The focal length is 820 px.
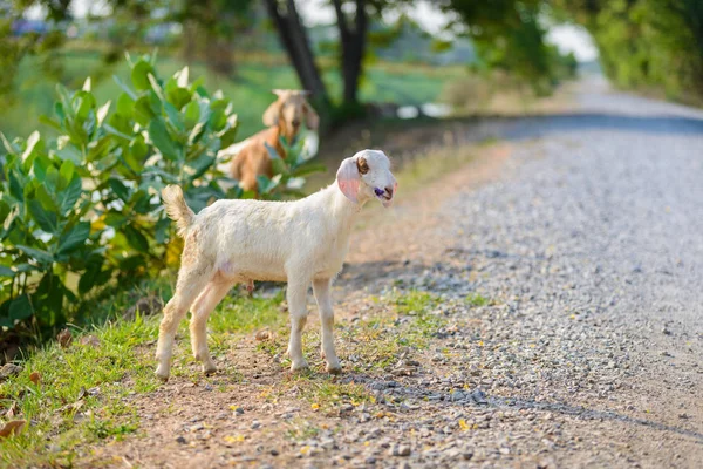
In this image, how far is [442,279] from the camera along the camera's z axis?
8.09 m

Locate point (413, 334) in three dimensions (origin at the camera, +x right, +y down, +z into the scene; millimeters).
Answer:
(485, 789, 6445)

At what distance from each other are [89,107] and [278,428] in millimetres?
4363

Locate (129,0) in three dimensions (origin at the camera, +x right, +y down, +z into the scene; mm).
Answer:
(-6449, -6790, 23766)

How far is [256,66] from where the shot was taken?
4762 cm

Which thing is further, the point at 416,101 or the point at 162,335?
the point at 416,101

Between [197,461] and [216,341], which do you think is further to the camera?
[216,341]

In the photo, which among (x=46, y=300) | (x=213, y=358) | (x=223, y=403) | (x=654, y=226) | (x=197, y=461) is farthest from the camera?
(x=654, y=226)

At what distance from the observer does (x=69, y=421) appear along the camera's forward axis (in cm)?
499

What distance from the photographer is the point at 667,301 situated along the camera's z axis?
748 cm

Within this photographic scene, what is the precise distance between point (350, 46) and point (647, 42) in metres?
11.8

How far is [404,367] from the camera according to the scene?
5.76 metres

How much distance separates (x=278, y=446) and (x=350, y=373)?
122cm

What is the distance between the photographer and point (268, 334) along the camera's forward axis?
6602mm

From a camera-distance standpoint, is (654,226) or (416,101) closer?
(654,226)

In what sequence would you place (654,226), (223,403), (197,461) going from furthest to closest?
1. (654,226)
2. (223,403)
3. (197,461)

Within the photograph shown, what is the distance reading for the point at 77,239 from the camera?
7.45 metres

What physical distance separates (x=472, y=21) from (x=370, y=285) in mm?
19890

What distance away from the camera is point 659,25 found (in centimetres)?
2489

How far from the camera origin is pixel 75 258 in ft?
26.1

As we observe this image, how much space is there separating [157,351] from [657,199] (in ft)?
29.4

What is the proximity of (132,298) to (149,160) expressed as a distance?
1421mm

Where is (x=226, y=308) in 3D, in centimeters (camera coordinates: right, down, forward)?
(-116, 69, 759)
